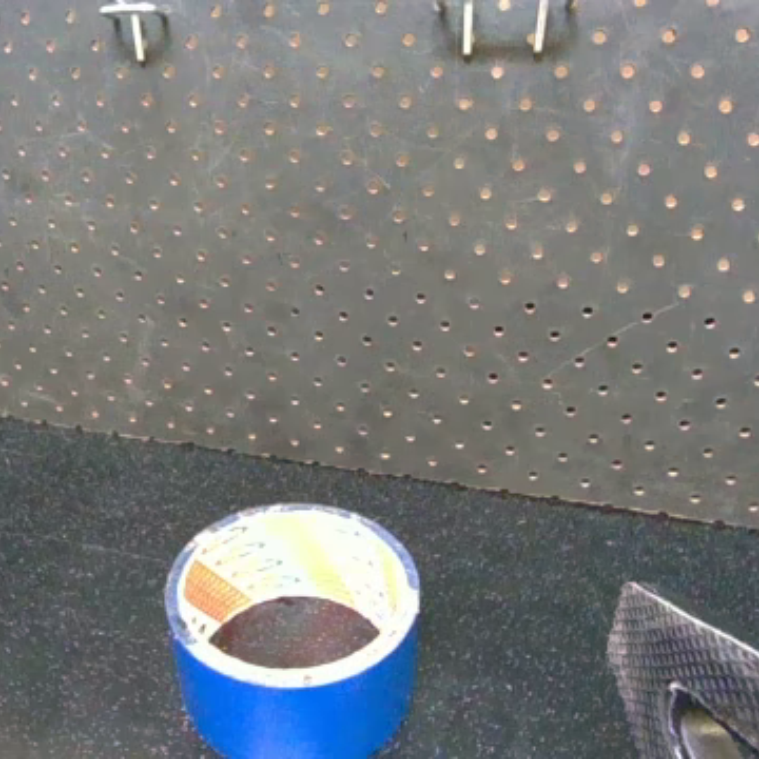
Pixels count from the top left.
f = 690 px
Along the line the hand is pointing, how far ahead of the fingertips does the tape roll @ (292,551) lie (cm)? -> Approx. 15.3 centimeters.
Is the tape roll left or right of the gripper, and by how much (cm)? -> Left 0.5 centimeters.
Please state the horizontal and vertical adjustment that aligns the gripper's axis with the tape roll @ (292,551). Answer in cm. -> Left 0.5 centimeters, down 12.8 centimeters.
